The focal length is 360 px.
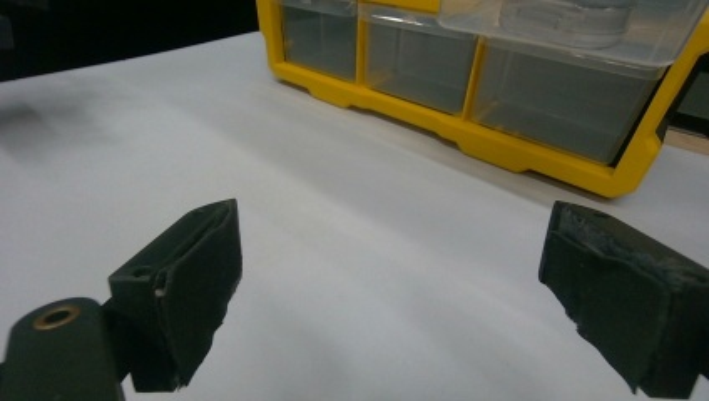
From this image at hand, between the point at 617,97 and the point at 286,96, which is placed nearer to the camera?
the point at 617,97

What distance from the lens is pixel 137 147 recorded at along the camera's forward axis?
322 mm

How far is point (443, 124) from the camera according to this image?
0.328m

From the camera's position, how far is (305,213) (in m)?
0.258

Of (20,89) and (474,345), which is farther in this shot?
(20,89)

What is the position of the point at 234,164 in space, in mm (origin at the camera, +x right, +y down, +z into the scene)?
(-100, -30, 304)

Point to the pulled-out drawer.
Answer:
(577,29)

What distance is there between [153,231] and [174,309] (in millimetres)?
200

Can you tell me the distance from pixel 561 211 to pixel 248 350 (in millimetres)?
151

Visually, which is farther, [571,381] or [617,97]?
[617,97]

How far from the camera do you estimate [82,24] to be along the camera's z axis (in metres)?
0.492

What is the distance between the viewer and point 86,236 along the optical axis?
23.2 centimetres

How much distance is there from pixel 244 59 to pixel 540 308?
0.502m

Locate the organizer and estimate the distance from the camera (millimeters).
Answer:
(502, 141), 299 millimeters

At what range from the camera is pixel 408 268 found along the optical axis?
0.220m

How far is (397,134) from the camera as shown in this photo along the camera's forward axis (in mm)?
356

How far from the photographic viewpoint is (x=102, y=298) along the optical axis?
0.643ft

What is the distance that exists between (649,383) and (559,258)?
0.029m

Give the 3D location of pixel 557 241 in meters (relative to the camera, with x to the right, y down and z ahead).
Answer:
(0.049, 0.010, 0.088)
